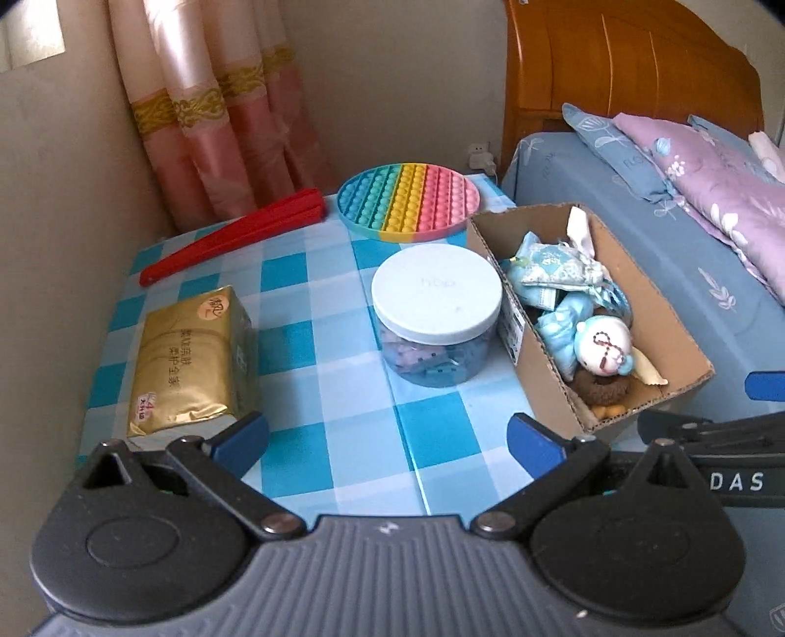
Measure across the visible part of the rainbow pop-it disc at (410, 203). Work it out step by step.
Actual size ~ 19.4 cm
Edges: (336, 203), (480, 203)
Size in pixels = 480 - 336 = 144 px
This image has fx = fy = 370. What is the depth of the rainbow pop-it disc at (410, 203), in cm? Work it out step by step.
Depth = focal length * actual size / size in pixels = 370 * 19.4 / 144 = 49.8 cm
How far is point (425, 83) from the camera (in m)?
0.970
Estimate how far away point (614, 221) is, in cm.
67.5
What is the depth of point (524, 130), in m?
0.963
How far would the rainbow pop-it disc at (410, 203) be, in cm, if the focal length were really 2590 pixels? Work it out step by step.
Depth = focal length * actual size / size in pixels = 2590 * 19.4 / 144 = 348.9 cm
